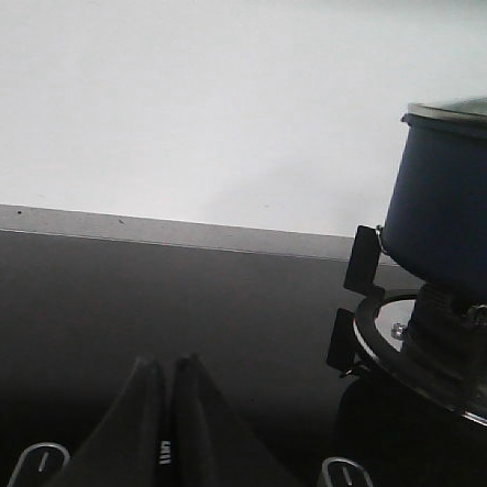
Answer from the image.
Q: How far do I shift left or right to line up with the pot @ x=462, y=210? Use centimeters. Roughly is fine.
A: right 15
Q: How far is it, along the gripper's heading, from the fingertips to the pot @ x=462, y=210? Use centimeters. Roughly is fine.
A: 16
